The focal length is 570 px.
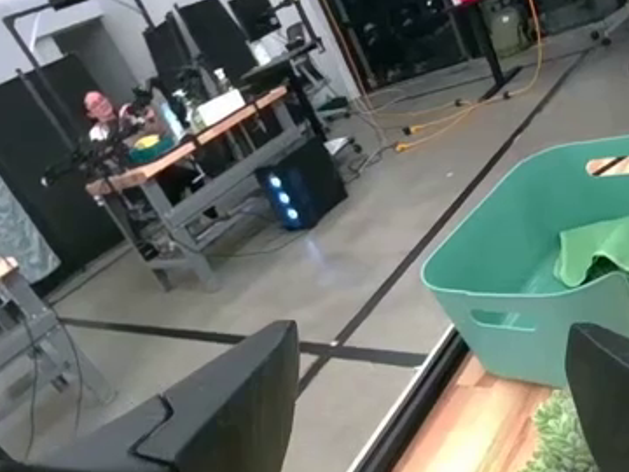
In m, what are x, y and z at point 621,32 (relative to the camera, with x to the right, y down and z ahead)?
(2.517, -1.681, 4.380)

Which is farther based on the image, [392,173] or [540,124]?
[392,173]

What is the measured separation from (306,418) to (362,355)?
0.340 m

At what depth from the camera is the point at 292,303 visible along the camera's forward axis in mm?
2996

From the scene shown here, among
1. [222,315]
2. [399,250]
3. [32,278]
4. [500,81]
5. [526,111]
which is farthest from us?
[32,278]

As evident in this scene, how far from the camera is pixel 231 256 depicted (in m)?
4.139

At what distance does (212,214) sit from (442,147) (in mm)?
1724

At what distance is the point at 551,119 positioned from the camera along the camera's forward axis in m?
3.473

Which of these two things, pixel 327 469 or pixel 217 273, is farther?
pixel 217 273

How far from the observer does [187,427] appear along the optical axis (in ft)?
0.216

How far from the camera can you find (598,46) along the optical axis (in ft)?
14.340

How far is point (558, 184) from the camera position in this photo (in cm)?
63.2

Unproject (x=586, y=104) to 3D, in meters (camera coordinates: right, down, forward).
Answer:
(1.731, -0.845, 3.427)

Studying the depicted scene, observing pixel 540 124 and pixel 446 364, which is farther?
pixel 540 124

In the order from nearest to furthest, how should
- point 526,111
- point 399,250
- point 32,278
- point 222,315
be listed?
point 399,250
point 222,315
point 526,111
point 32,278

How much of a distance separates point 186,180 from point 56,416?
5.051 ft

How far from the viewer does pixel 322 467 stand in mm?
1807

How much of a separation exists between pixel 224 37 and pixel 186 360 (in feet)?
7.160

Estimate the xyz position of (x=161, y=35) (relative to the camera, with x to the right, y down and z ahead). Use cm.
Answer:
(-97.3, -129.5, 383.6)

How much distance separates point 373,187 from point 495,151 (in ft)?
3.011

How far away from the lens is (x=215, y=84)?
3816 millimetres

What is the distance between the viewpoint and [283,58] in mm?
4254

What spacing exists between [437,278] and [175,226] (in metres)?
3.131
